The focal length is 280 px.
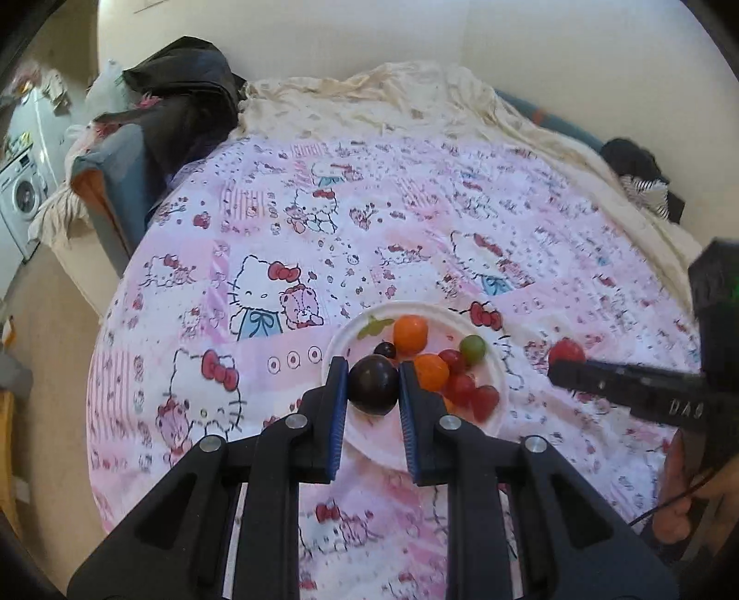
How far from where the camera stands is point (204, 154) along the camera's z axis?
0.704 m

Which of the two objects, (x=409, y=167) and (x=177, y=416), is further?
(x=409, y=167)

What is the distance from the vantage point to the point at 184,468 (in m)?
0.053

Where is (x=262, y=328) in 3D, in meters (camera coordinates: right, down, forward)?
(-0.119, 0.036, 0.294)

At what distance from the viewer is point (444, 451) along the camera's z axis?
68mm

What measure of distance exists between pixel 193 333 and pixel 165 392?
0.238 ft

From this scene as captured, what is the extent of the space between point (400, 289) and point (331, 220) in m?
0.175

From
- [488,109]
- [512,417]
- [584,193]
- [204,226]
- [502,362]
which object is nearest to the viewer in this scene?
[512,417]

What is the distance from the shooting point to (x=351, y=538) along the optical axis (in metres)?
0.175

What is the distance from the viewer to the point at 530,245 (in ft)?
1.507

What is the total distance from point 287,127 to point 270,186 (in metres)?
0.477

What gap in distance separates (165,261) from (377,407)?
0.343 meters

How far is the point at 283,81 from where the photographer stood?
1057mm

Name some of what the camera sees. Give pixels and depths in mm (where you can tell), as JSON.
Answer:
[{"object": "white plate", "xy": [344, 333], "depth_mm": 301}, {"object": "pink cartoon-cat bedspread", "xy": [324, 231], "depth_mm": 426}, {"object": "strawberry", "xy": [485, 403], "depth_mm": 252}, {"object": "washing machine", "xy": [21, 199]}, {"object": "small dark grape", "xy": [384, 350]}, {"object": "dark purple plum", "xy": [373, 384], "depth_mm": 108}]

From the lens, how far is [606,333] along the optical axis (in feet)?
1.089

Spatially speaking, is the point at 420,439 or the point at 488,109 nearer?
the point at 420,439

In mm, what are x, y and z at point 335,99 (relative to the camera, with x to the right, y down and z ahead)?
(-160, -878, 1045)

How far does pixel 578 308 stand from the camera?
1.179ft
